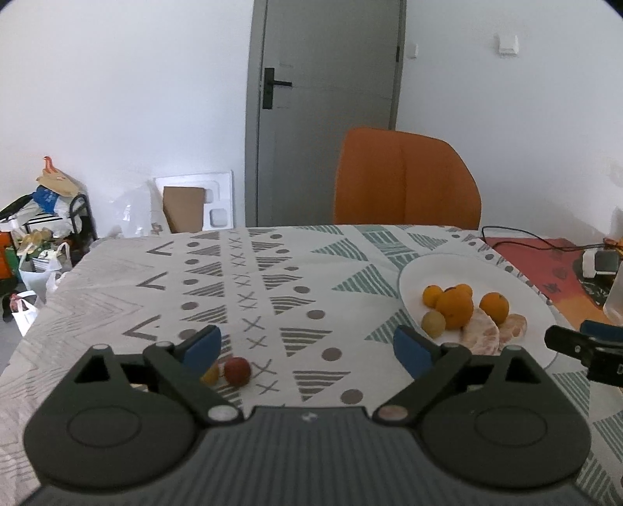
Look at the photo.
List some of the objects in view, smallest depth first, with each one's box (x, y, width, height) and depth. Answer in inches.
red round fruit: [224, 357, 27, 30], 8.4 in
yellow round fruit: [421, 310, 25, 29], 10.3 in
orange fruit: [435, 289, 39, 41], 10.6 in
orange fruit: [479, 292, 30, 33], 11.1 in
orange fruit: [422, 285, 21, 24], 12.1 in
white round plate: [399, 253, 157, 115], 13.8 in
brown leather chair: [334, 128, 148, 102], 29.2 in
white plastic bag: [98, 181, 72, 57], 52.6 in
gray door: [257, 0, 145, 226], 53.1 in
brown cardboard piece: [163, 186, 42, 47], 60.4 in
white foam tray: [154, 171, 80, 59], 63.6 in

